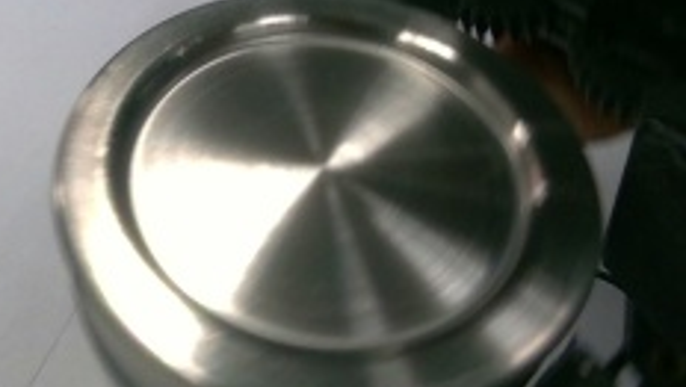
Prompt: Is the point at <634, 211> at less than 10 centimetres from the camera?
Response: Yes

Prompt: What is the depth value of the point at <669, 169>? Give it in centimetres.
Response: 8.0 centimetres

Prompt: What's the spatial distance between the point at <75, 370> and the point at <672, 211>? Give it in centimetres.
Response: 19.9 centimetres

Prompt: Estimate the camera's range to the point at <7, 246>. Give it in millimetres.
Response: 239 millimetres

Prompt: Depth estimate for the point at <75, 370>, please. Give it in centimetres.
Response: 21.6 centimetres

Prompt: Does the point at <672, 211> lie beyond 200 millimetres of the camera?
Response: No

